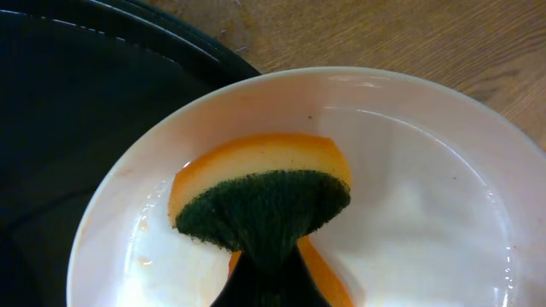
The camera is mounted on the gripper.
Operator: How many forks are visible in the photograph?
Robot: There are no forks visible in the photograph.
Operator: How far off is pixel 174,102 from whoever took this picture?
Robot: approx. 147 millimetres
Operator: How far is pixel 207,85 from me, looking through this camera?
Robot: approx. 153 millimetres
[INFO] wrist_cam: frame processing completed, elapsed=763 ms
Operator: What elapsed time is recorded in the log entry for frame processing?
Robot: The recorded elapsed time is 763 ms.
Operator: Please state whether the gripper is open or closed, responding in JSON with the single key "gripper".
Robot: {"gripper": "closed"}
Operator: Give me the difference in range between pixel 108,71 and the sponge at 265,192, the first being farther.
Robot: approx. 60 millimetres
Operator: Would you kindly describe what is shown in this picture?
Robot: The picture shows a dark gripper pinching an orange and dark green sponge over a white plate, with a wooden surface and a dark round-edged object nearby.
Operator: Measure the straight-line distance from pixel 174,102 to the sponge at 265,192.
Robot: approx. 93 millimetres
